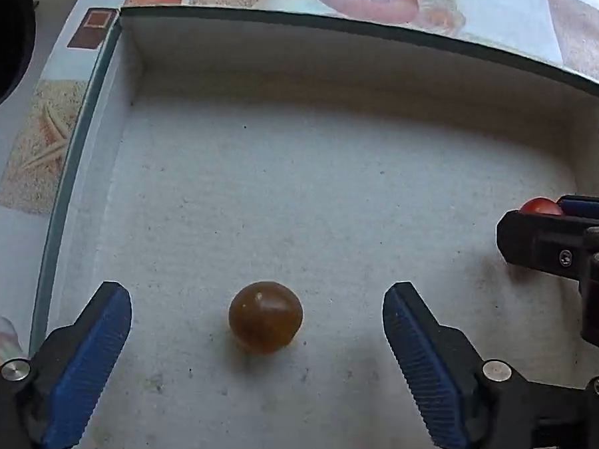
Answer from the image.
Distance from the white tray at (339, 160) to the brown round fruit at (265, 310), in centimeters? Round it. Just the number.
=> 6
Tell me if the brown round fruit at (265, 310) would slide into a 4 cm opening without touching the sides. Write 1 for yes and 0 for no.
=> 1
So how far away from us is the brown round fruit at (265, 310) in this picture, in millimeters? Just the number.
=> 115
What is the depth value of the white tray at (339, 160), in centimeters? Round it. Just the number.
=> 15
